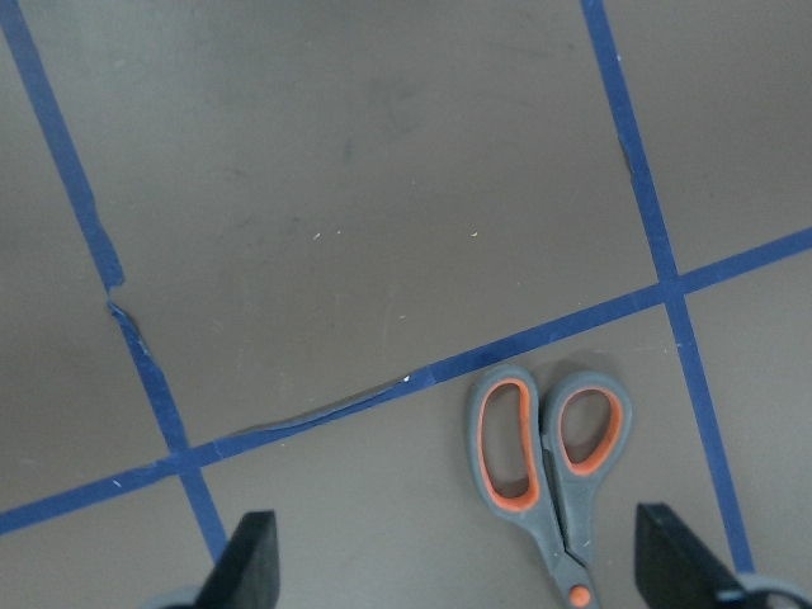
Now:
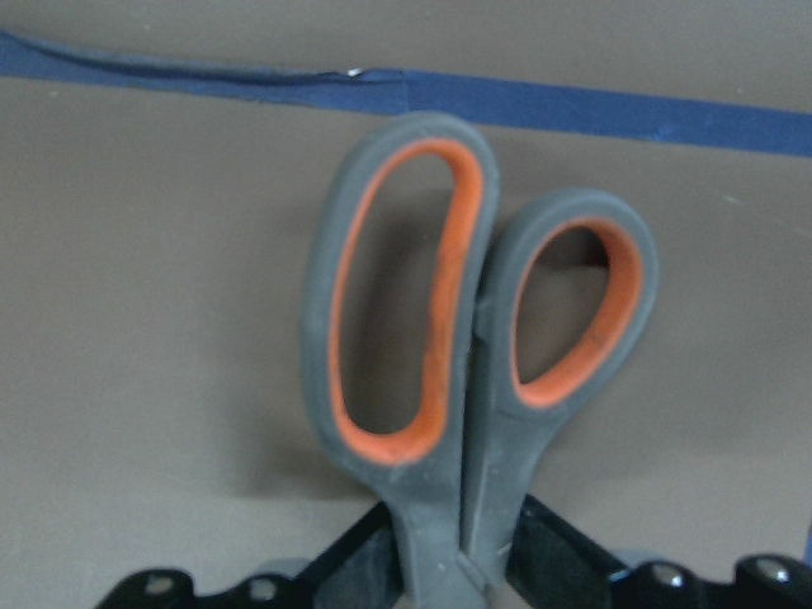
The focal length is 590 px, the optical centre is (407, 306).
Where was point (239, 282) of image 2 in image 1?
[393, 487]
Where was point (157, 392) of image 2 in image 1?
[377, 551]
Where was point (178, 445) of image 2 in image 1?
[396, 570]
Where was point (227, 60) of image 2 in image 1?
[350, 397]
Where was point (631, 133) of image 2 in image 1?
[539, 345]
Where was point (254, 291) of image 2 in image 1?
[401, 488]
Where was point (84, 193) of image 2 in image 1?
[312, 479]
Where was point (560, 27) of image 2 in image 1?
[486, 317]
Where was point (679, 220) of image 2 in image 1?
[578, 371]
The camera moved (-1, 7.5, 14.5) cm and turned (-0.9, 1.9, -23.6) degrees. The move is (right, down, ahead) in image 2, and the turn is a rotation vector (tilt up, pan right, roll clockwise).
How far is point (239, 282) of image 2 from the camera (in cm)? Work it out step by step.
In image 1: (393, 487)
Lens distortion: small
Corrected for the turn = (393, 487) rotated by (0.9, -1.9, 23.6) degrees = (305, 453)
Shift in y = 453 − 282 = 171 px
Pixels from centre = 453 − 306 = 147 px
Depth = (focal length × move down − pixels from centre × move ahead) ÷ shift = (590 × 7.5 − 147 × 14.5) ÷ 171 = (4425 − 2131.5) ÷ 171 = 2293.5 ÷ 171 = 13.4 cm
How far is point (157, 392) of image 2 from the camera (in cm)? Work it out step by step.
In image 1: (377, 551)
Lens distortion: small
Corrected for the turn = (377, 551) rotated by (0.9, -1.9, 23.6) degrees = (264, 505)
Shift in y = 505 − 392 = 113 px
Pixels from centre = 505 − 306 = 199 px
Depth = (focal length × move down − pixels from centre × move ahead) ÷ shift = (590 × 7.5 − 199 × 14.5) ÷ 113 = (4425 − 2885.5) ÷ 113 = 1539.5 ÷ 113 = 13.6 cm
